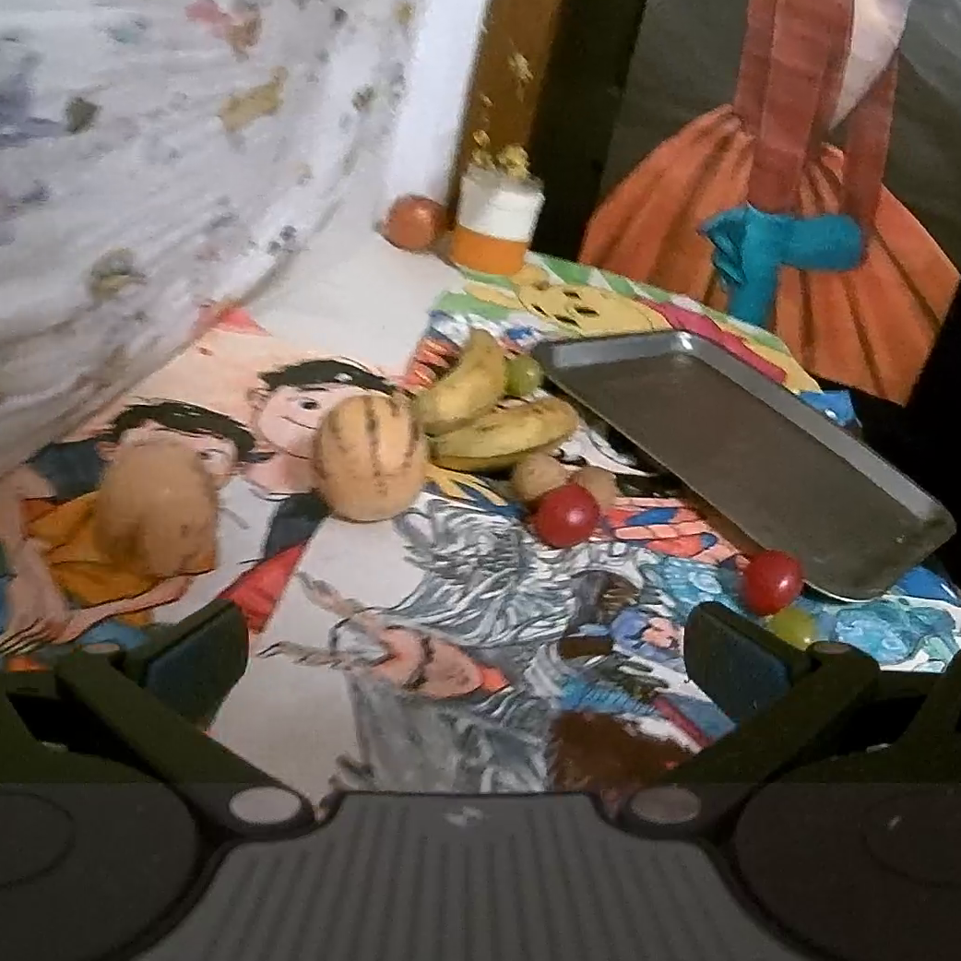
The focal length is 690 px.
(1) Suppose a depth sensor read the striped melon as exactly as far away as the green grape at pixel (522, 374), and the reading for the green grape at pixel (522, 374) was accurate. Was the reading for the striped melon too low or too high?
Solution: too high
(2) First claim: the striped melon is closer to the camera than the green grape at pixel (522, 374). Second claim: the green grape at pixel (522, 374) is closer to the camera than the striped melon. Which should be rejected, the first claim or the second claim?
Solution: the second claim
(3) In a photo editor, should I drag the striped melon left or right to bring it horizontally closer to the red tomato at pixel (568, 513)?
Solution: right
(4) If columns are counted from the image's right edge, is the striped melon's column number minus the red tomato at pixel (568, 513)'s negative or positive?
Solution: positive
